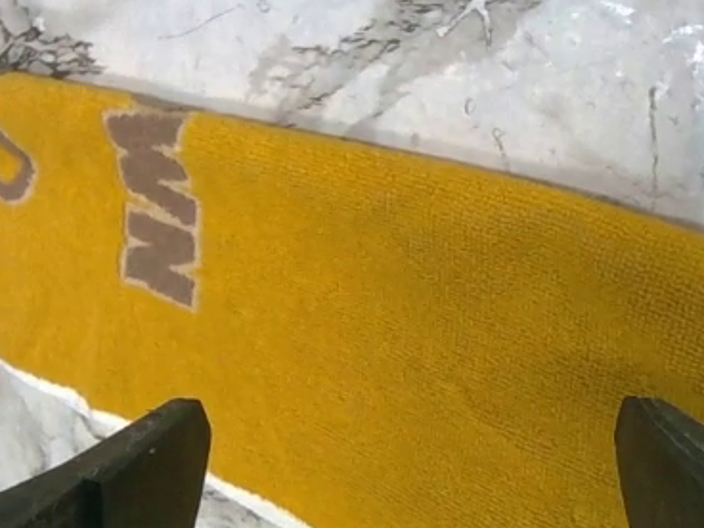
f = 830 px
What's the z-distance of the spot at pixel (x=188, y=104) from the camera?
about 0.272 metres

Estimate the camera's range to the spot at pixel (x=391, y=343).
about 0.228 metres

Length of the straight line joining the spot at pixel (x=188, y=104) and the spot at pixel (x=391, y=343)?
about 0.104 metres

